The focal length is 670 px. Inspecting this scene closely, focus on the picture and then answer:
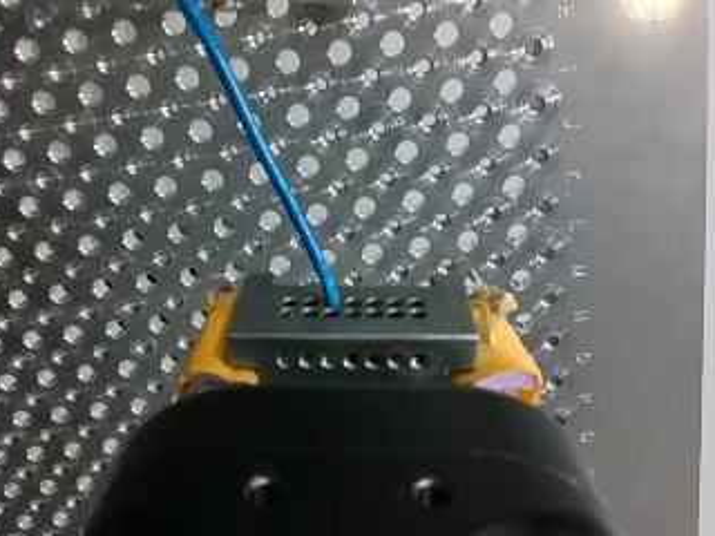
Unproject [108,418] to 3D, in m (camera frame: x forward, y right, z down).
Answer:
(0.320, -0.119, 0.072)

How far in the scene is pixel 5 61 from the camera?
264 millimetres

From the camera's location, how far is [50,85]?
0.27 meters

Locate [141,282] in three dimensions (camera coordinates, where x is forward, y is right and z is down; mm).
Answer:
(295, -95, 6)

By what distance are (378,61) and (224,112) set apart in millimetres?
64

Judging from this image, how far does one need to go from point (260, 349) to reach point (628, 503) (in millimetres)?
265

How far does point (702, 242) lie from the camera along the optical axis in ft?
0.89

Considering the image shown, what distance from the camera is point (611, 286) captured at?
0.919 ft

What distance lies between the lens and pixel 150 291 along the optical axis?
0.29 m

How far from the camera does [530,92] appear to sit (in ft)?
0.84

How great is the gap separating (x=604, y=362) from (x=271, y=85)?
0.18 metres

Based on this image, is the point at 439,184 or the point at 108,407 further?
the point at 108,407

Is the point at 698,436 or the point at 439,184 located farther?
the point at 698,436

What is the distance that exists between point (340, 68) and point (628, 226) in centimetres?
13.1

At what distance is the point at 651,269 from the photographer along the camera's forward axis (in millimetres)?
276

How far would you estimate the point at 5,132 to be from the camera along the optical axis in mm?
274
